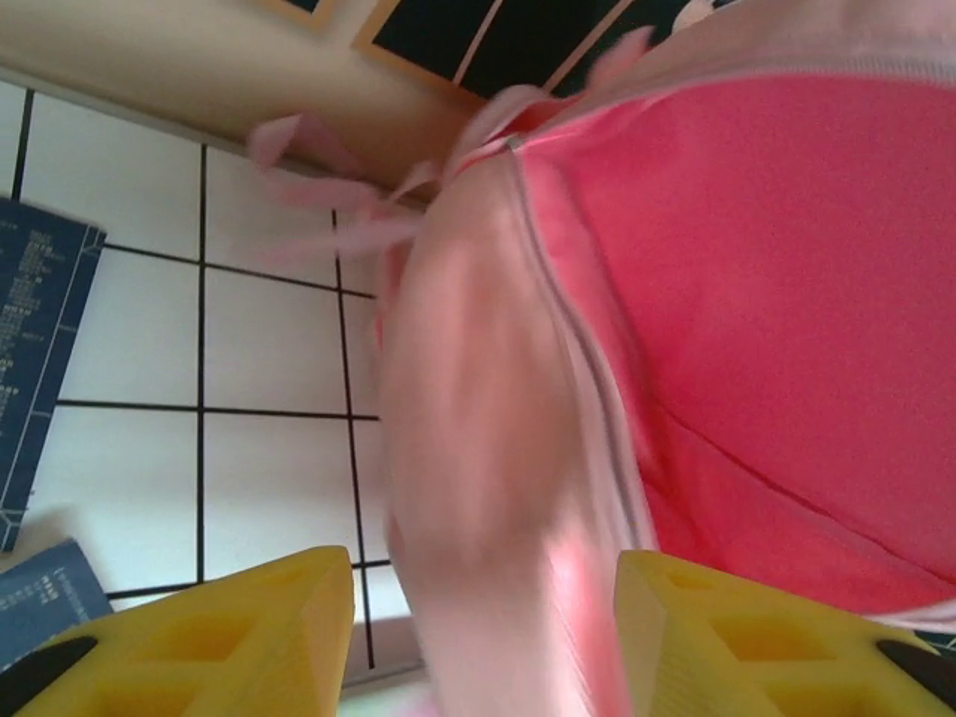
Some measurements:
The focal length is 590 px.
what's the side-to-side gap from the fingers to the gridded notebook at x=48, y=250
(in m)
From here, 0.239 m to the left.
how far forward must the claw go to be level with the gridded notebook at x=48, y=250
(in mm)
Approximately 247 mm.
